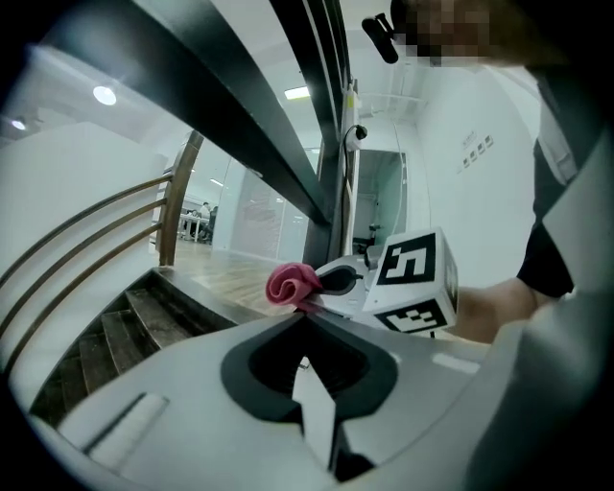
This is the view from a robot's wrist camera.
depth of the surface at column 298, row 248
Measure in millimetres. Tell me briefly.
It's 2353 mm away.
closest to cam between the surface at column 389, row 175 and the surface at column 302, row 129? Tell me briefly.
That would be the surface at column 389, row 175.
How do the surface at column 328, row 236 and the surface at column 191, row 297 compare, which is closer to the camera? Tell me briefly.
The surface at column 328, row 236, I think.
